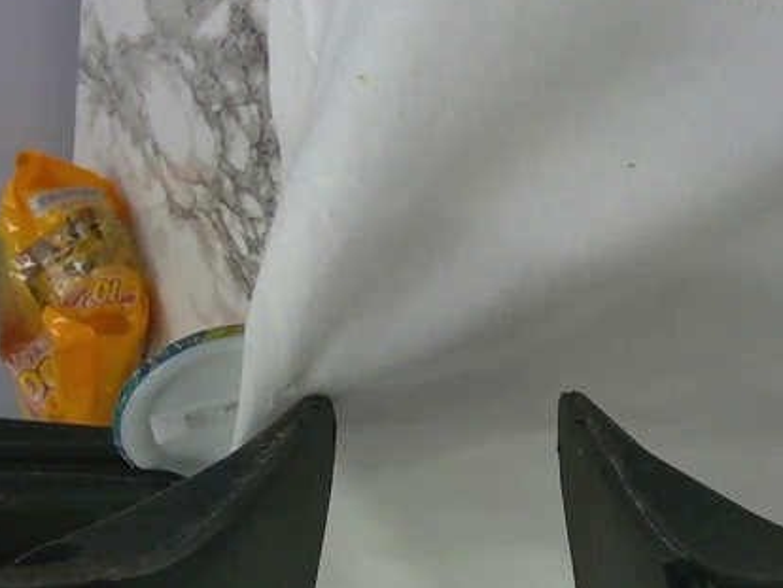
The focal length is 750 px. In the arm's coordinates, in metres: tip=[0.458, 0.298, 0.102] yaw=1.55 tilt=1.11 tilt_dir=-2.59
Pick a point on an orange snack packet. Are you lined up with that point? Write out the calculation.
Orange snack packet: pixel (72, 294)
Spot straight below the gripper: (662, 379)
Gap right in the picture: about -0.403 m
Gap up in the picture: about 0.028 m
Picture right, in the arm's axes = (cos(yaw), sin(yaw)) = (cos(1.55), sin(1.55)) = (0.021, 1.000)
Picture up, in the arm's axes = (-sin(yaw), cos(yaw)) = (-1.000, 0.021)
Move = gap right * picture right + gap up * picture up = -0.403 * (0.021, 1.000) + 0.028 * (-1.000, 0.021) = (-0.036, -0.402) m
Target = tip + move = (0.458, 0.298) + (-0.036, -0.402) = (0.422, -0.104) m
Length of the move = sqrt((-0.036)^2 + (-0.402)^2) = 0.404 m
Lined up (within 0.02 m)? 0.404 >= 0.02, so no
